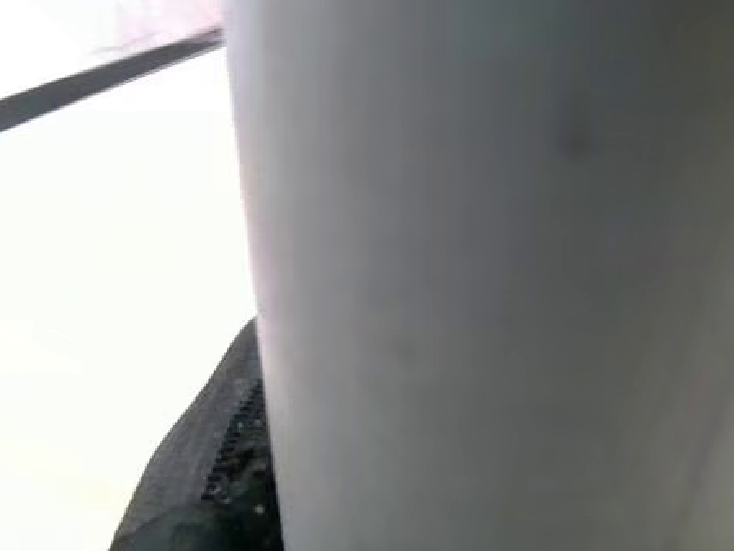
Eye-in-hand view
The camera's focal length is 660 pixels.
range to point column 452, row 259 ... 48 millimeters
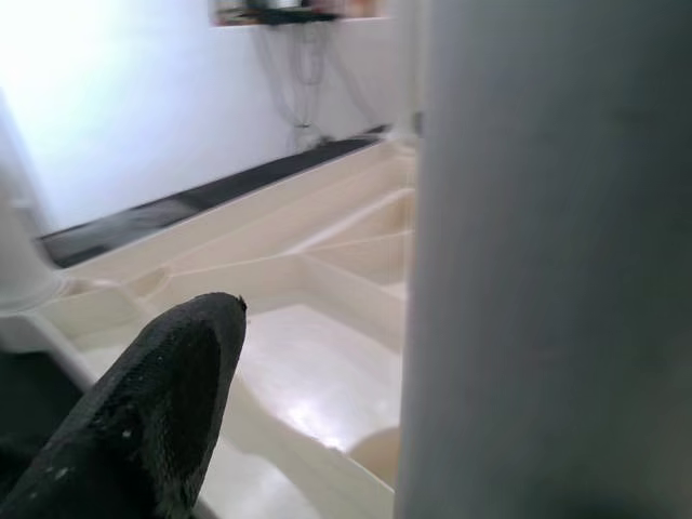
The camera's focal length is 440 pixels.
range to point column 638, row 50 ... 46 millimeters
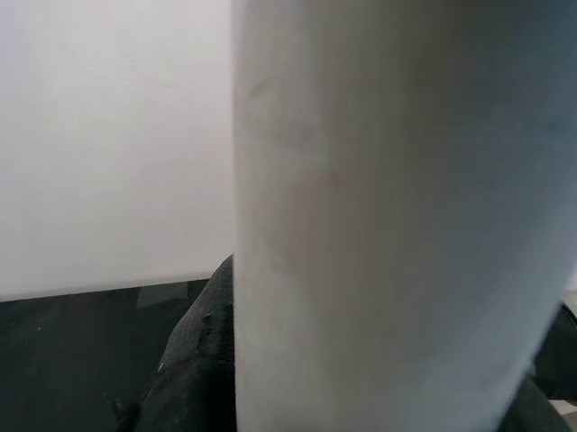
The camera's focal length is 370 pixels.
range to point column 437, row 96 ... 73 millimeters
